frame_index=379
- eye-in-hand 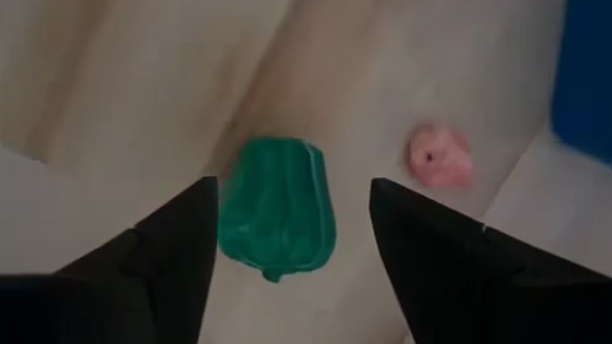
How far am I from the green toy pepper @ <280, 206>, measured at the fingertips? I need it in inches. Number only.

1.8

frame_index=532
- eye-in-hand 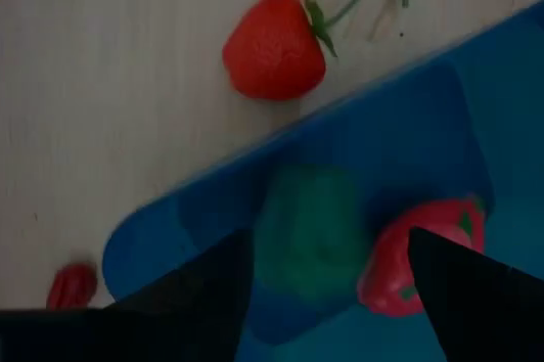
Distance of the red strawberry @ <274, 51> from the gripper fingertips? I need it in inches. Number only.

2.9

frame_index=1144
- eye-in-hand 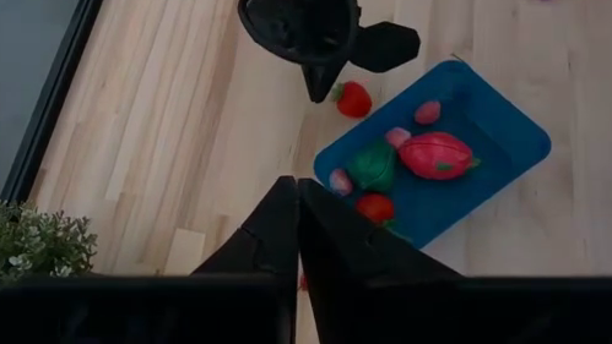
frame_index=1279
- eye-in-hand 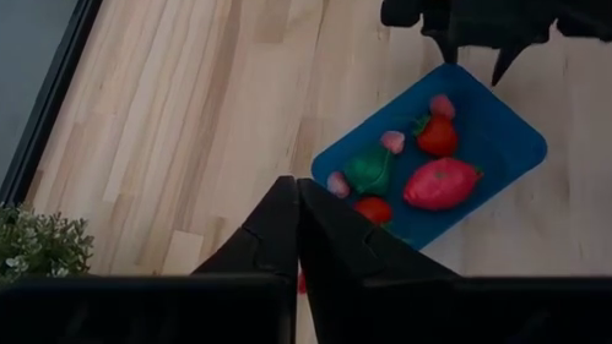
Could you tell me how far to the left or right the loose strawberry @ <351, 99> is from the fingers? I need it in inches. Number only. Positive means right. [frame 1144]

3.8

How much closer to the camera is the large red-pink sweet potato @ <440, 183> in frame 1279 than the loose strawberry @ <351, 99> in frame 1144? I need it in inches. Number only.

3.2

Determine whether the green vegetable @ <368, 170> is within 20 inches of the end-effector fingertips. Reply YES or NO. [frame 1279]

YES

